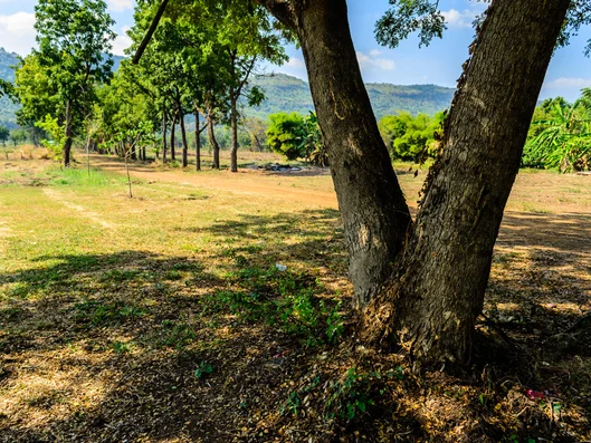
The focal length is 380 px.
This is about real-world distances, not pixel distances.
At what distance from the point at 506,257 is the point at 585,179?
73.3 ft

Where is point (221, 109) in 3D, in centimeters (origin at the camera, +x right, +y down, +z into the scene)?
(-597, -902, 3063)

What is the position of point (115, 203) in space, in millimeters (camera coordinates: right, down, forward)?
(-7176, -710, 15039)

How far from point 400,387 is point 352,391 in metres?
0.36

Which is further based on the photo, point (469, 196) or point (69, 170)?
point (69, 170)

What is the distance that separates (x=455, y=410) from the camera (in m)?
2.51

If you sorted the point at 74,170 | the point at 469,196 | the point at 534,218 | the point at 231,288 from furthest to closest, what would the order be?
the point at 74,170
the point at 534,218
the point at 231,288
the point at 469,196

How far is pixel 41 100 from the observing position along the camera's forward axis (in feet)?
126

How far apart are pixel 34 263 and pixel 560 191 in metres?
21.2

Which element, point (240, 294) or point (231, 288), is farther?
point (231, 288)

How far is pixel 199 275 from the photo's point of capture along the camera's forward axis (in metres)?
6.30

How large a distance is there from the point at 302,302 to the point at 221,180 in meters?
22.3

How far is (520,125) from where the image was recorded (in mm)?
2332

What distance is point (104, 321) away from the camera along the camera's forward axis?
460 centimetres

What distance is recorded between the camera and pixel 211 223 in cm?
1089

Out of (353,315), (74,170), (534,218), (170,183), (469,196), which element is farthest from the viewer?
(74,170)

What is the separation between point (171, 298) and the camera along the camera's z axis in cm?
529

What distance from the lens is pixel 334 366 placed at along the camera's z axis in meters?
3.00

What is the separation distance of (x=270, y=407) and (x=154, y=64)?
31.9m

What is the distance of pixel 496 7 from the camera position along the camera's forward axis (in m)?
2.30

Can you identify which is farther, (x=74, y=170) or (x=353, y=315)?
(x=74, y=170)

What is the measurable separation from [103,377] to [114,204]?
41.5 feet

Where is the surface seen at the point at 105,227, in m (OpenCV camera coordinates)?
(-5.35, 0.16, 10.62)
